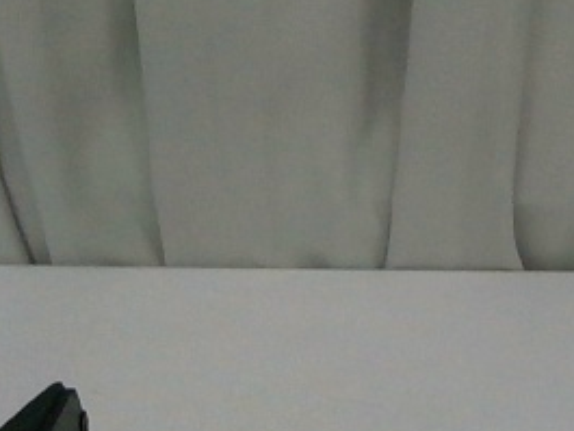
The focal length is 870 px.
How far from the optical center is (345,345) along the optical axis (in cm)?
50.6

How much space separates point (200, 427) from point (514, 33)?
0.265 meters

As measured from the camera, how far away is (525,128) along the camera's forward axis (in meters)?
0.491

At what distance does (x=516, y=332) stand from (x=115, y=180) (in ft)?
0.848

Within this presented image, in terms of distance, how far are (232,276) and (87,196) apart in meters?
0.106

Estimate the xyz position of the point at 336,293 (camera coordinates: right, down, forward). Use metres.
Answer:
(0.032, 0.049, 0.548)

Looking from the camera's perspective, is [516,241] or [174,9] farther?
[516,241]

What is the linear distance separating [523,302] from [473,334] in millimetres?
47

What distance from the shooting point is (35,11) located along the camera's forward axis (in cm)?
45.2

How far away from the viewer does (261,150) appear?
50.4 centimetres

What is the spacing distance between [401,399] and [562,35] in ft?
0.705

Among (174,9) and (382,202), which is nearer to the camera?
(174,9)

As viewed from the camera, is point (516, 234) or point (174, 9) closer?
point (174, 9)

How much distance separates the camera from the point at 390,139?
506 mm

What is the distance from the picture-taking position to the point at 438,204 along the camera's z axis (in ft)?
1.721

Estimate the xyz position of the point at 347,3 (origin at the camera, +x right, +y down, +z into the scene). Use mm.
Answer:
(32, -111, 450)

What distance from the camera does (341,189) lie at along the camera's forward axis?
0.527 m

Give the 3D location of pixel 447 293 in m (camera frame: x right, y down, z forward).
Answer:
(0.102, 0.049, 0.545)

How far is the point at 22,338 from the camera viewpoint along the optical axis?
0.519 m

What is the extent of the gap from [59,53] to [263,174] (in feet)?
0.441

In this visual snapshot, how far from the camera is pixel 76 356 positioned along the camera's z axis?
1.663 ft
